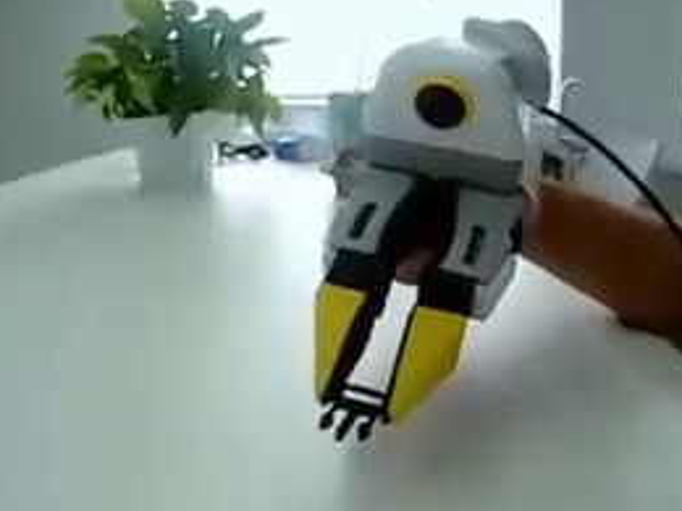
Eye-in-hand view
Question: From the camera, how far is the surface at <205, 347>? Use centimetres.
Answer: roughly 33.5 cm

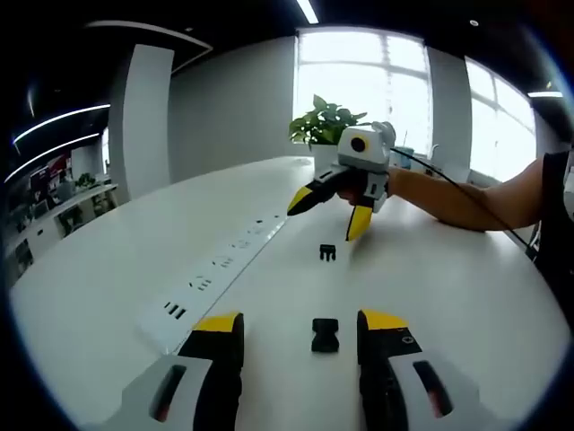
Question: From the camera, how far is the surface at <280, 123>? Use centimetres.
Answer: roughly 211.0 cm

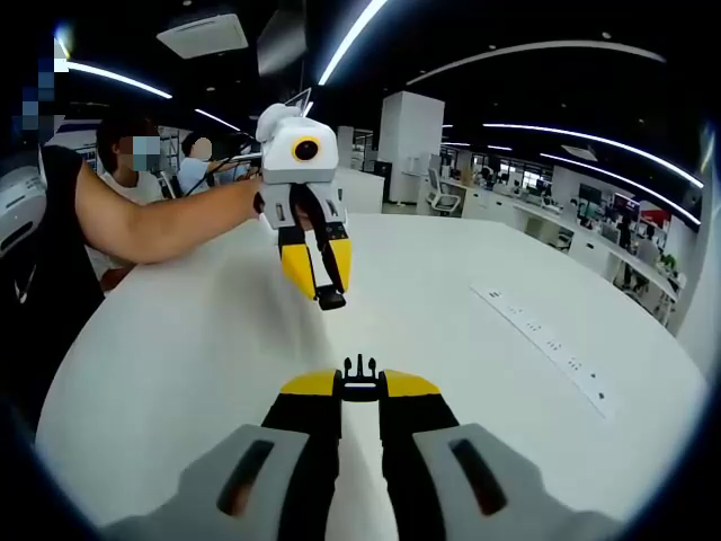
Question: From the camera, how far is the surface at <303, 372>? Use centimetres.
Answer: roughly 18.2 cm

